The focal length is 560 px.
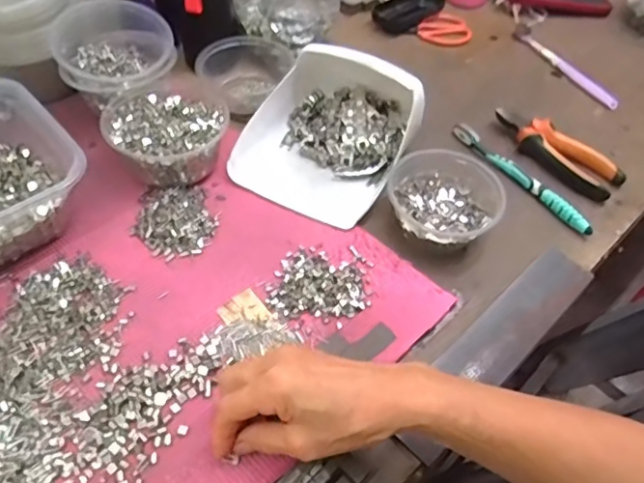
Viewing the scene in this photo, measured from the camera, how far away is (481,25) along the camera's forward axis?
76.6 centimetres

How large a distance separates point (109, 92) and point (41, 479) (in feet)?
1.192

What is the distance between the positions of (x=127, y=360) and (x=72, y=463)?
0.261 feet

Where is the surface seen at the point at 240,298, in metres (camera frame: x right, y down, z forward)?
(-0.069, 0.048, 0.470)

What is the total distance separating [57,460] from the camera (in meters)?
0.377

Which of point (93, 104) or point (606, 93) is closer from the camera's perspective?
point (93, 104)

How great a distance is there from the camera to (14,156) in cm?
53.0

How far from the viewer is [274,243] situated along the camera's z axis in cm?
50.9

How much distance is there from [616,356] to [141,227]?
2.638 feet

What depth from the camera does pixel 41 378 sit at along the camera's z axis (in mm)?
410

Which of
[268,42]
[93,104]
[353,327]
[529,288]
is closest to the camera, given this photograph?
[353,327]

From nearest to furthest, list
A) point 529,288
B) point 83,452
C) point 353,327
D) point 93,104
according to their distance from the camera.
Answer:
point 83,452 < point 353,327 < point 529,288 < point 93,104

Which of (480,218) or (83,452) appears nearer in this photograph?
(83,452)

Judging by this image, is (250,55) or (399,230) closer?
(399,230)

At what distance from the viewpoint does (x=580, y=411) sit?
1.163 feet

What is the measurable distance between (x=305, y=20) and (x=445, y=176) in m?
0.271

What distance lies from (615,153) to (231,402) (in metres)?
0.528

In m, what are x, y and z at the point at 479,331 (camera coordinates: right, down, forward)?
(0.134, 0.077, 0.474)

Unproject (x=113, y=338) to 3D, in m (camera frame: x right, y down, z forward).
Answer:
(-0.164, 0.076, 0.437)

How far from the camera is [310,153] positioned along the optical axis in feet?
1.900

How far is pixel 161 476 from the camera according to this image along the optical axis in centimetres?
37.7

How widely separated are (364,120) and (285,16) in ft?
0.583

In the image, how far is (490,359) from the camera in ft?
1.499
